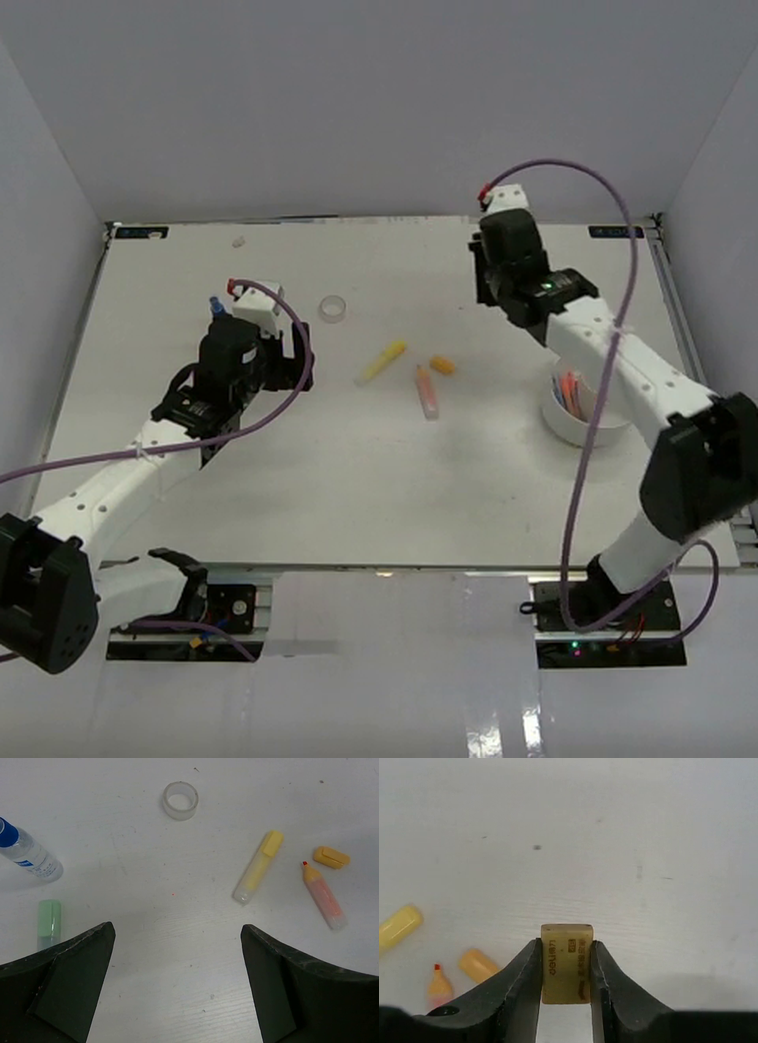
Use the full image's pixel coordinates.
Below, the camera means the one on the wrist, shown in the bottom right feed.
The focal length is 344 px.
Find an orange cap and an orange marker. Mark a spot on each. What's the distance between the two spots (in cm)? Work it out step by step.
Orange cap: at (479, 963), depth: about 32.4 cm
Orange marker: at (439, 980), depth: about 32.5 cm
Offset across the image: about 4.2 cm
Depth offset = 32.5 - 32.4 = 0.1 cm
Distance = sqrt(offset across the image^2 + depth offset^2) = sqrt(4.2^2 + 0.1^2) = 4.2 cm
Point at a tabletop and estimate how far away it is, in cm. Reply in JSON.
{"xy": [670, 828], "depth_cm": 37.4}
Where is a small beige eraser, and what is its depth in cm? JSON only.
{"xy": [566, 970], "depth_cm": 14.3}
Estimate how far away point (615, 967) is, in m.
0.111
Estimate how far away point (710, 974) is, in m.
0.363
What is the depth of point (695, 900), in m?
0.369
